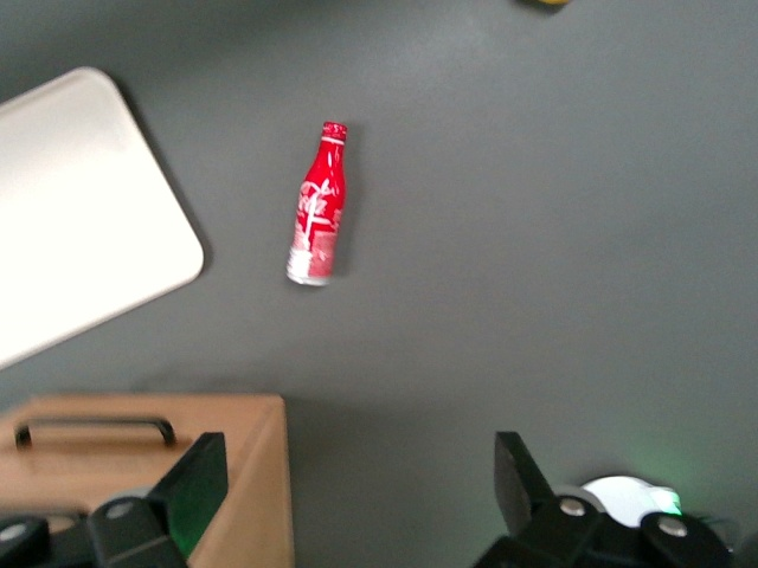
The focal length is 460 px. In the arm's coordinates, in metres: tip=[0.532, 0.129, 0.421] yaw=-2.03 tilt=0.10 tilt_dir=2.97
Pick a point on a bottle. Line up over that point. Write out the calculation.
Bottle: pixel (322, 189)
Spot straight below the gripper: (367, 252)
Offset right in the picture ≈ -0.046 m
Offset up in the picture ≈ 0.078 m
Picture right, in the arm's axes = (cos(yaw), sin(yaw)) = (cos(-2.03), sin(-2.03)) = (-0.443, -0.896)
Picture up, in the arm's axes = (-sin(yaw), cos(yaw)) = (0.896, -0.443)
Move = offset right × picture right + offset up × picture up = -0.046 × (-0.443, -0.896) + 0.078 × (0.896, -0.443) = (0.090, 0.007) m
Target = tip + move = (0.532, 0.129) + (0.090, 0.007) = (0.622, 0.136) m
Distance to move = √(0.090² + 0.007²) = 0.090 m
Lined up before the move (within 0.02 m)? 0.090 ≥ 0.02, so no
